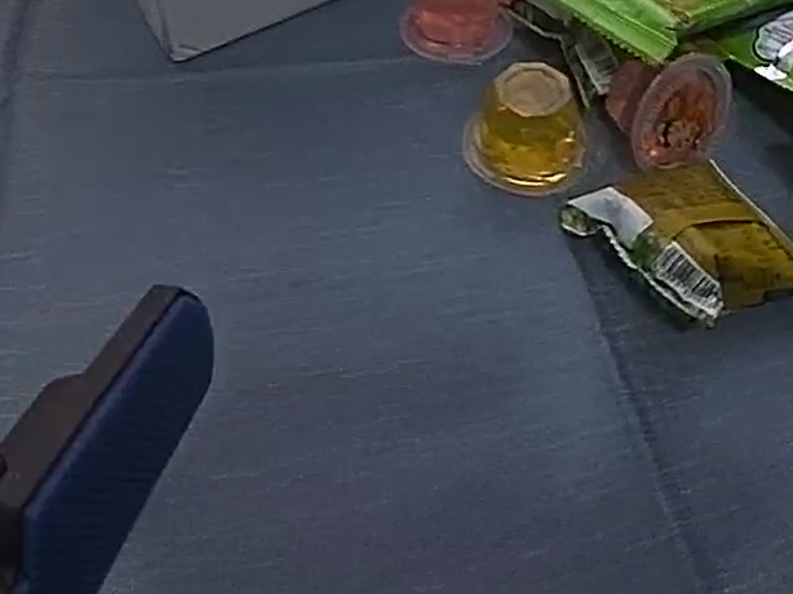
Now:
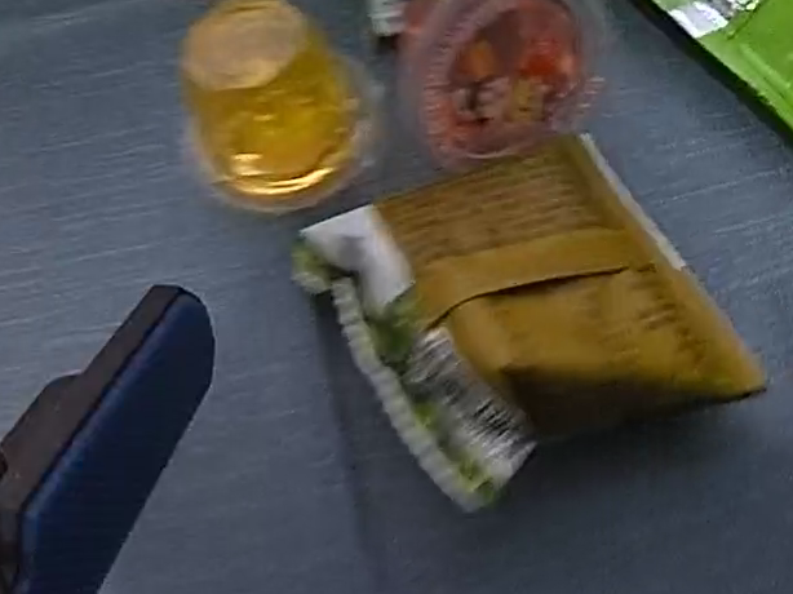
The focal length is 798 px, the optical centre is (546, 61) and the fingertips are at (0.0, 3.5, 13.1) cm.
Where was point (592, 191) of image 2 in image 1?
[725, 185]
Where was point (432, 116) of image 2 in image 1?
[644, 139]
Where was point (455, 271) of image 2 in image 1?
[677, 215]
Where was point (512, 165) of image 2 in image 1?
[683, 170]
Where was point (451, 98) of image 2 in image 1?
[656, 129]
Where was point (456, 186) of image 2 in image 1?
[659, 177]
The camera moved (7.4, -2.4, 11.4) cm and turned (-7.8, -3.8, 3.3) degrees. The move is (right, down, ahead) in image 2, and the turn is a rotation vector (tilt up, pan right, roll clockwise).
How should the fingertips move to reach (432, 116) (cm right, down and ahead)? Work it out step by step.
Same point in image 1: (644, 139)
Lens distortion: small
Without the rotation = (644, 139) rotated by (7.8, 3.8, -3.3) degrees = (699, 23)
Disparity in x = 699 - 432 = 267 px
Pixels from centre = 699 - 546 = 153 px
Depth = (focal length * move right - pixels from centre * move ahead) / disparity = (798 * 7.4 - 153 * 11.4) / 267 = (5905.2 - 1744.2) / 267 = 4161 / 267 = 15.6 cm
Right of the camera = (x - centre x) * depth / focal length = (432 - 546) * 15.6 / 798 = -2.2 cm
Down from the camera = (y - centre y) * depth / focal length = (116 - 61) * 15.6 / 798 = 1.1 cm
Offset = (right, down, depth) - fingertips = (-2.2, 1.1, 15.6) - (0.0, 3.5, 13.1) = (-2.2, -2.4, 2.5) cm
If I closed now, would that point be between the fingertips? no
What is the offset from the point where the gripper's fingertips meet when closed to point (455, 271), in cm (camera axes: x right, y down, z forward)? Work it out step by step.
Same point in image 1: (677, 215)
Lens distortion: small
Without the rotation = (677, 215) rotated by (7.8, 3.8, -3.3) degrees = (735, 97)
Disparity in x = 735 - 455 = 280 px
Pixels from centre = 735 - 546 = 189 px
Depth = (focal length * move right - pixels from centre * move ahead) / disparity = (798 * 7.4 - 189 * 11.4) / 280 = (5905.2 - 2154.6) / 280 = 3750.6 / 280 = 13.4 cm
Right of the camera = (x - centre x) * depth / focal length = (455 - 546) * 13.4 / 798 = -1.5 cm
Down from the camera = (y - centre y) * depth / focal length = (271 - 61) * 13.4 / 798 = 3.5 cm
Offset = (right, down, depth) - fingertips = (-1.5, 3.5, 13.4) - (0.0, 3.5, 13.1) = (-1.5, 0.0, 0.3) cm
If I closed now, would that point be between the fingertips? yes
